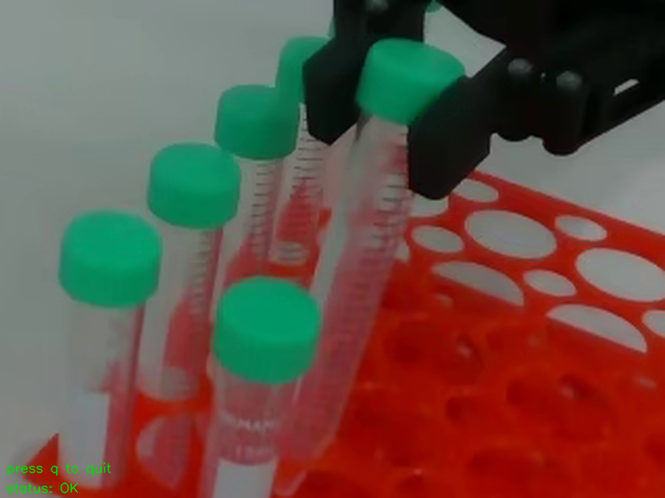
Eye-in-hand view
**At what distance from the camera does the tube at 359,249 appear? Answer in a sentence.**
The tube at 359,249 has a depth from the camera of 297 millimetres.

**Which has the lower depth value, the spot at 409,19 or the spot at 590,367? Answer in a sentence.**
Between the spot at 409,19 and the spot at 590,367, the lens is nearest to the spot at 409,19.

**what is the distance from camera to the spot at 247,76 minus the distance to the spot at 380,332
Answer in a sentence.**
The depth offset of the spot at 247,76 relative to the spot at 380,332 is 220 millimetres.

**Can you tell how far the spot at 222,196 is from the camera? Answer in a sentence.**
The depth of the spot at 222,196 is 283 millimetres.

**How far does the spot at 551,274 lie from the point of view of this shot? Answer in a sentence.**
The spot at 551,274 sits 409 millimetres from the camera.

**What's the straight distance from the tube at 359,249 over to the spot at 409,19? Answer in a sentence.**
The actual distance between the tube at 359,249 and the spot at 409,19 is close to 55 millimetres.

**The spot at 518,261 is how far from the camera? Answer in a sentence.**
The spot at 518,261 appears at a camera distance of 400 millimetres.

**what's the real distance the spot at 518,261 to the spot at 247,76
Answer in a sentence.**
The Euclidean distance from the spot at 518,261 to the spot at 247,76 measures 221 millimetres.

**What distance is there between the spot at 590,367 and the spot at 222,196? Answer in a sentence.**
As the crow flies, the spot at 590,367 to the spot at 222,196 is 136 millimetres.

